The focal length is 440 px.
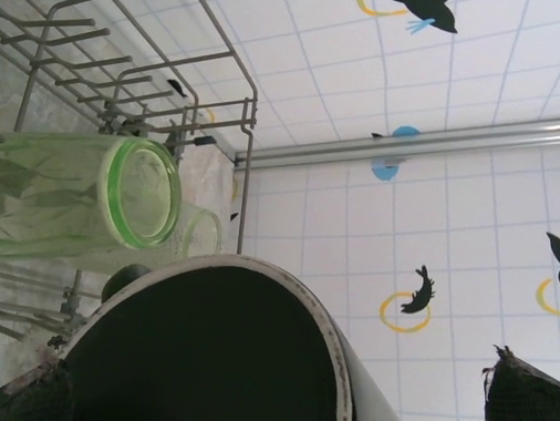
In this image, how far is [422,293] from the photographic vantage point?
713 mm

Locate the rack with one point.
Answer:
[144,31]

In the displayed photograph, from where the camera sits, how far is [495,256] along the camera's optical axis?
0.696 metres

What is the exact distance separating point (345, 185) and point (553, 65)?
36.0cm

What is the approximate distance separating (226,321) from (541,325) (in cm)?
69.5

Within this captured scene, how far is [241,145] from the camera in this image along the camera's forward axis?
0.831 m

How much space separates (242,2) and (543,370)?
2.145 feet

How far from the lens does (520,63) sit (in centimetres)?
57.7

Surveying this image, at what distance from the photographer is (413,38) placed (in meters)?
0.539

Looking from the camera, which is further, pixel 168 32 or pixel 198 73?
pixel 198 73

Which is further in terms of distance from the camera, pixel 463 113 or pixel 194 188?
pixel 463 113

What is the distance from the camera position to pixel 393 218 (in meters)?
0.763

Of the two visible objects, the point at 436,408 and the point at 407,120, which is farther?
the point at 407,120

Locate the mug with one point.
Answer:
[221, 397]

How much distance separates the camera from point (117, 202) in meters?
0.215

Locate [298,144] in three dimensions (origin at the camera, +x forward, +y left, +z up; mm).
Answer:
(824, -34, 123)

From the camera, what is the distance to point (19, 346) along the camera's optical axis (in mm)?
351

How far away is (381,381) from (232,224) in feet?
1.228

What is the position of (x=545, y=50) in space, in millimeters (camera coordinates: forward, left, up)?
(550, -331, 199)
